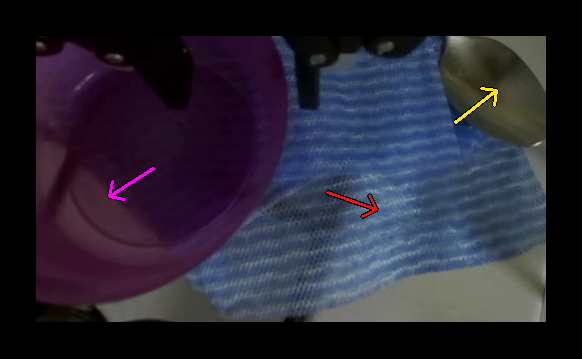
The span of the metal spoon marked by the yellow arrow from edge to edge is 0.040 m.
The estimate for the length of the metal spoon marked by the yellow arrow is 0.065 m.
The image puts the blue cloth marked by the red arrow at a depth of 0.197 m.
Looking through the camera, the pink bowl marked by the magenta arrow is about 0.170 m away.
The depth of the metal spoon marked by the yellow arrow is 0.212 m.
